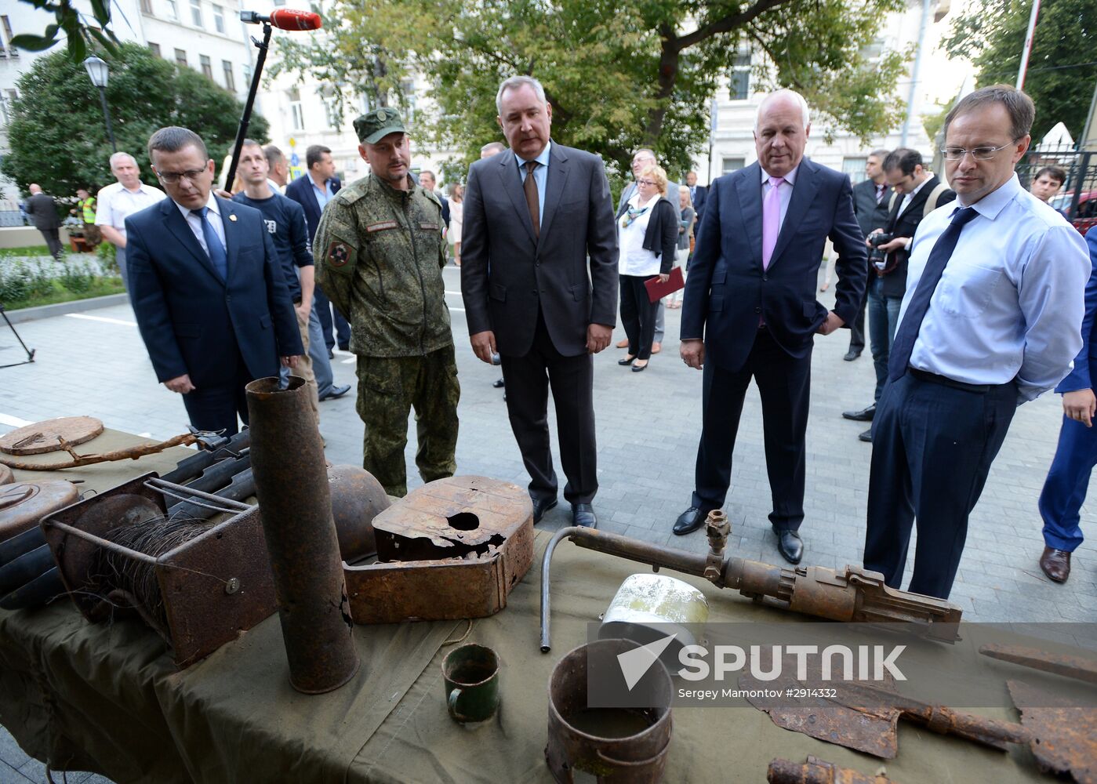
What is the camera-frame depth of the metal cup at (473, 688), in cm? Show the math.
Edge pixels: (470, 643), (470, 723)
Actual size across the view ≈ 16.3 cm
Apparent size = 723 - 643 = 80 px
Focal length ≈ 600 px
Depth = focal length · actual size / apparent size = 600 · 16.3 / 80 = 122.2 cm
